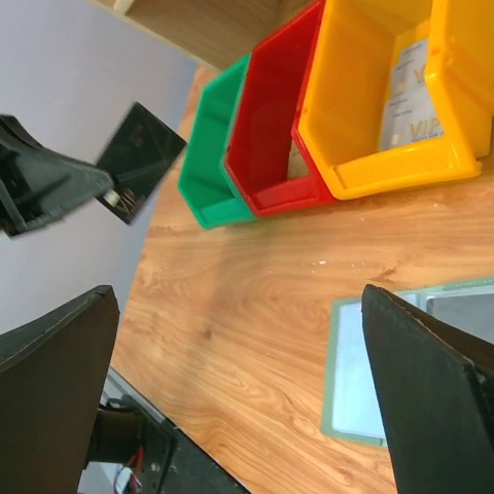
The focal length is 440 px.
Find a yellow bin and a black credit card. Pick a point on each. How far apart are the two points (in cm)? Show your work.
Yellow bin: pixel (372, 28), depth ~ 38.2 cm
Black credit card: pixel (144, 148), depth ~ 35.1 cm
Offset across the image ~ 22.2 cm
Depth offset = 38.2 - 35.1 = 3.1 cm
Total distance = sqrt(offset across the image**2 + depth offset**2) = sqrt(22.2**2 + 3.1**2) = 22.4 cm
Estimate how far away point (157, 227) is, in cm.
80.9
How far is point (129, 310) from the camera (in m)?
0.805
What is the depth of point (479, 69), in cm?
27.0
